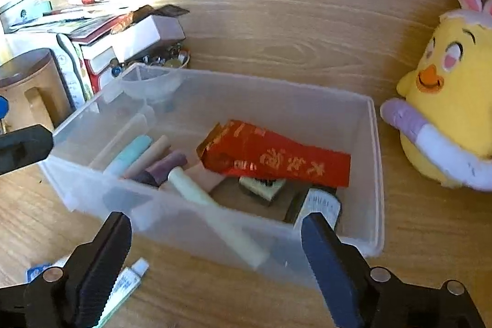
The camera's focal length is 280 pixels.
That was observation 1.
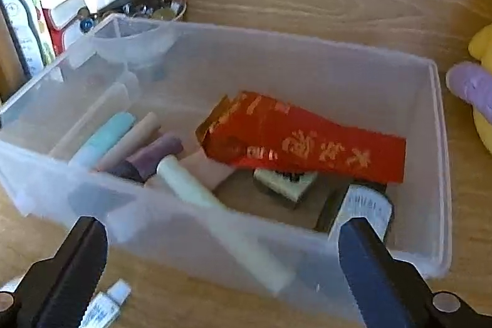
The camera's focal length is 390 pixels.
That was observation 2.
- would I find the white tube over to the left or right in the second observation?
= left
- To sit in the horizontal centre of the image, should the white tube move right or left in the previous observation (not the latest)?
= right
